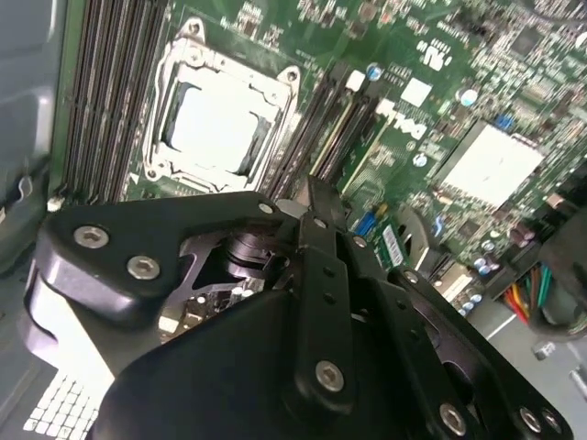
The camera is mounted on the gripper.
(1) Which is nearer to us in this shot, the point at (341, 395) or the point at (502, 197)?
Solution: point at (341, 395)
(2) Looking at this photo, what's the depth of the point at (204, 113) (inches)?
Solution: 8.1
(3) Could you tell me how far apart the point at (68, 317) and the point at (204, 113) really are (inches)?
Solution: 6.2
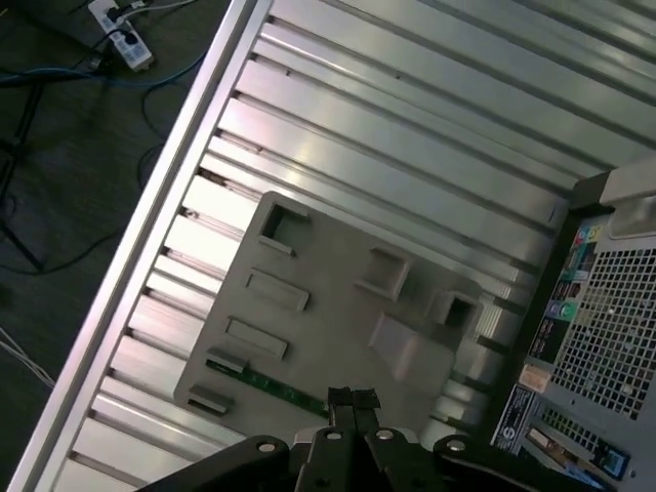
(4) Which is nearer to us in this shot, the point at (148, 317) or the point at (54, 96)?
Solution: point at (148, 317)
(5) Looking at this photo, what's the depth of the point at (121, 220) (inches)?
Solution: 46.3
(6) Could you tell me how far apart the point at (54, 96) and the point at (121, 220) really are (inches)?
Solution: 16.5
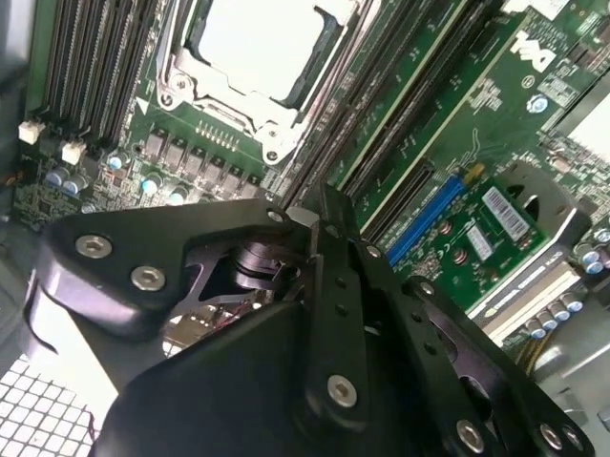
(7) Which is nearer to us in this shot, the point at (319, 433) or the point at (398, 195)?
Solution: point at (319, 433)
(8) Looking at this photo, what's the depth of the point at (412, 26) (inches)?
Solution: 6.1
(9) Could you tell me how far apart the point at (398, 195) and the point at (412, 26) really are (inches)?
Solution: 3.1
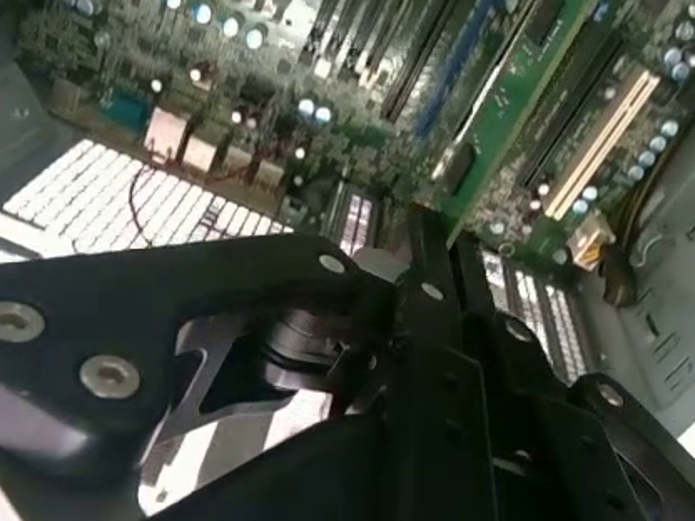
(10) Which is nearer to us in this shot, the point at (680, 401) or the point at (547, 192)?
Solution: point at (680, 401)
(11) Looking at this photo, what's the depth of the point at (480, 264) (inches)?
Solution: 6.0
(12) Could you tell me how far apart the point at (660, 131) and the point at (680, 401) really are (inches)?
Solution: 5.6
